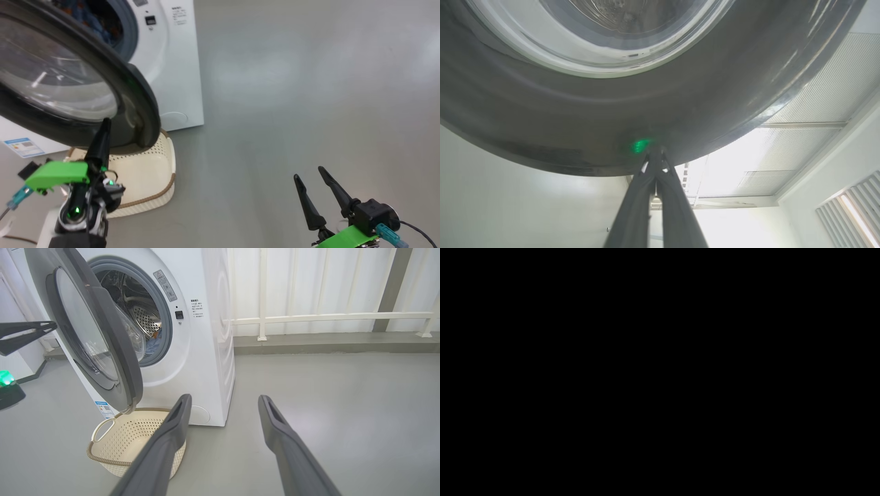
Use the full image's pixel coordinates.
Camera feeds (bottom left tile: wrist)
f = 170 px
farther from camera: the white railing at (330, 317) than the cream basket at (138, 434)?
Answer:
yes
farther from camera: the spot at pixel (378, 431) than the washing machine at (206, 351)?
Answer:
yes
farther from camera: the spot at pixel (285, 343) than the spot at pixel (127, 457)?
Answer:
yes
